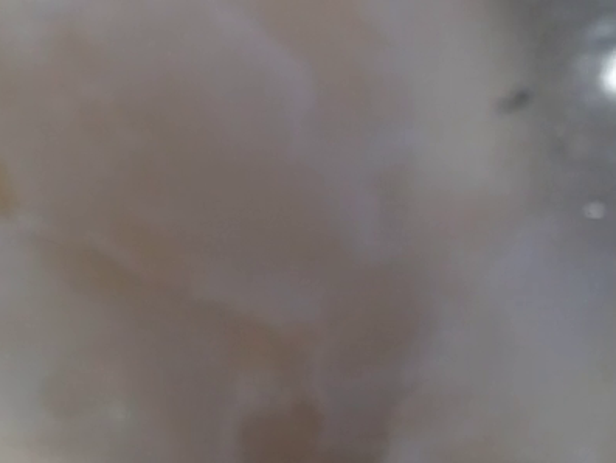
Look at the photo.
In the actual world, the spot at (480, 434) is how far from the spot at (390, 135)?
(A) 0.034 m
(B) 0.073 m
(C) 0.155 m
A

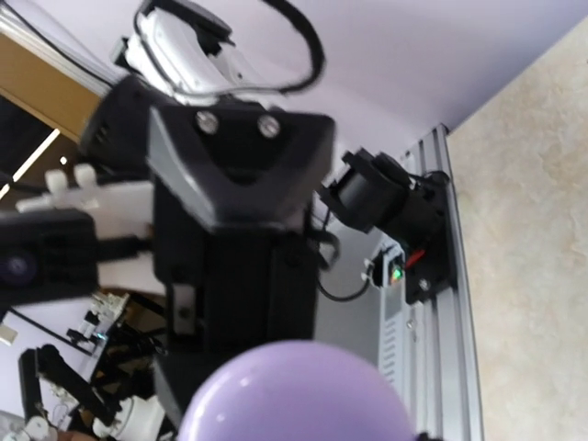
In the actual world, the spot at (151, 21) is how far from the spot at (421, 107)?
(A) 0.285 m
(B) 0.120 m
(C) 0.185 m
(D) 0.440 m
D

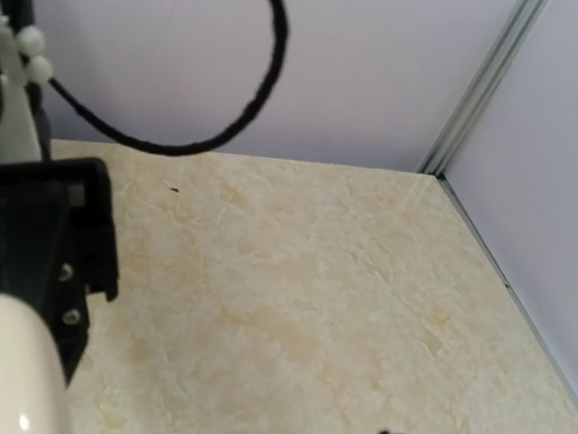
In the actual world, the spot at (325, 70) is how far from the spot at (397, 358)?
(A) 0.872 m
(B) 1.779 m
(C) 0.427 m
C

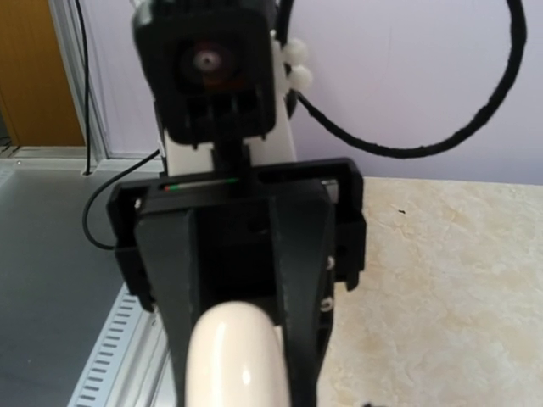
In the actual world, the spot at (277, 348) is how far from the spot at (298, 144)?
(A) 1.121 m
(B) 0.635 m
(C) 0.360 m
B

